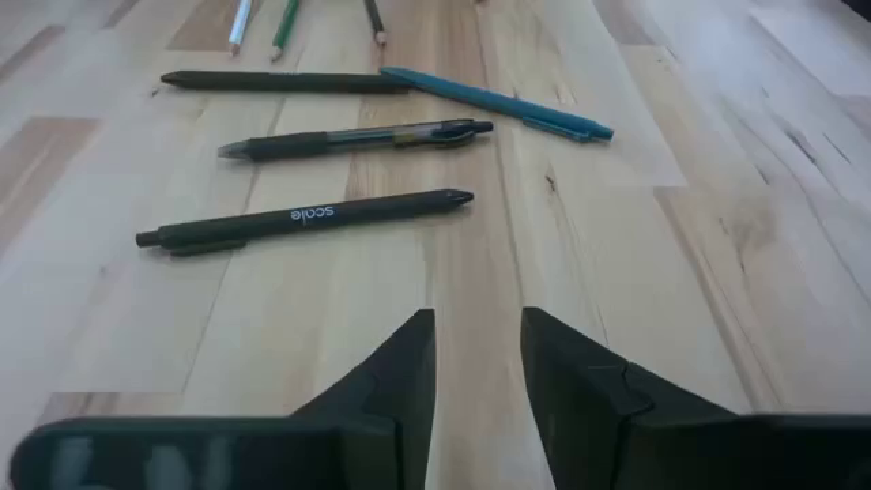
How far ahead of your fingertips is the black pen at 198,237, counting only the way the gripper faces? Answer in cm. ~7.8 cm.
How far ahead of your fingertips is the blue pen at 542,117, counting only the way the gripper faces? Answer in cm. ~16.4 cm.
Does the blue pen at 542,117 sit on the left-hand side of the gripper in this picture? No.
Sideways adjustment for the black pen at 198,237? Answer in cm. 11.1 cm to the left.
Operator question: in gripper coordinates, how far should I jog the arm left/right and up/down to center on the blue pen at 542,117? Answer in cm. 4.8 cm to the right, 3.6 cm up.
